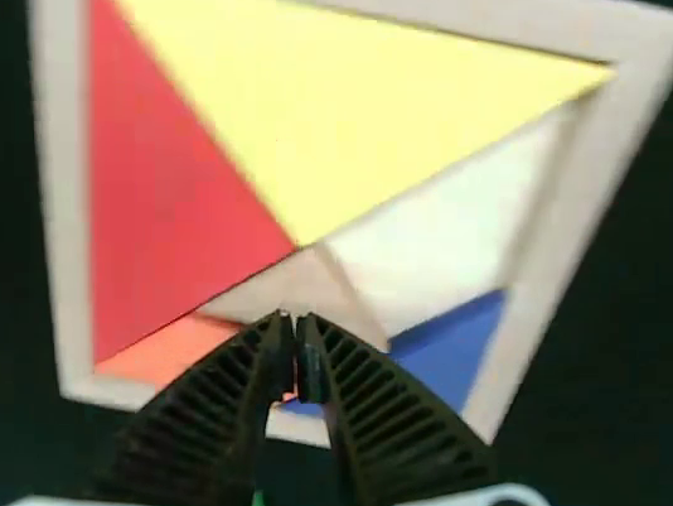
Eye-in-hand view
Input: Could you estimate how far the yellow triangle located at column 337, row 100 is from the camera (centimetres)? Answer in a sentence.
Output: Relative to the camera, the yellow triangle located at column 337, row 100 sits at a depth of 11.7 centimetres.
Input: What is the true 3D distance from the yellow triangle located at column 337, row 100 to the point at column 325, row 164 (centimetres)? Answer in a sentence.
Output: The Euclidean distance from the yellow triangle located at column 337, row 100 to the point at column 325, row 164 measures 1.4 centimetres.
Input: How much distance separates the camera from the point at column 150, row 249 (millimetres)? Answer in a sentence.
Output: The point at column 150, row 249 has a depth from the camera of 140 millimetres.
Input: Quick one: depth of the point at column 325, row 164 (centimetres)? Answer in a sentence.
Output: The point at column 325, row 164 is at a depth of 12.4 centimetres.
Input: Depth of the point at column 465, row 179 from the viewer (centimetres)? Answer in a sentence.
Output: The distance from the camera to the point at column 465, row 179 is 12.3 centimetres.
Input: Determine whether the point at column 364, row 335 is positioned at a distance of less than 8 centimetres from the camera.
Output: no
